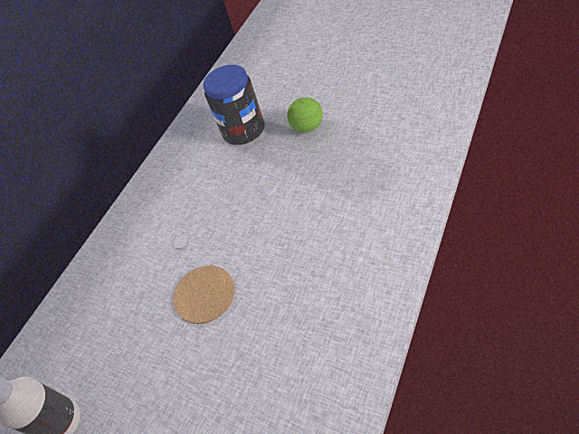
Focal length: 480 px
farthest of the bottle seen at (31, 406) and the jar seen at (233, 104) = The jar.
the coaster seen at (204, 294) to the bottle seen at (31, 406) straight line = 26.7 cm.
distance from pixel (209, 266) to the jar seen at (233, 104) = 28.4 cm.
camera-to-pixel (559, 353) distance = 129.3 cm.
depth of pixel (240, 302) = 69.6 cm.
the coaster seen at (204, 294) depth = 71.2 cm.
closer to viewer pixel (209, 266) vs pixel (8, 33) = Pixel (209, 266).
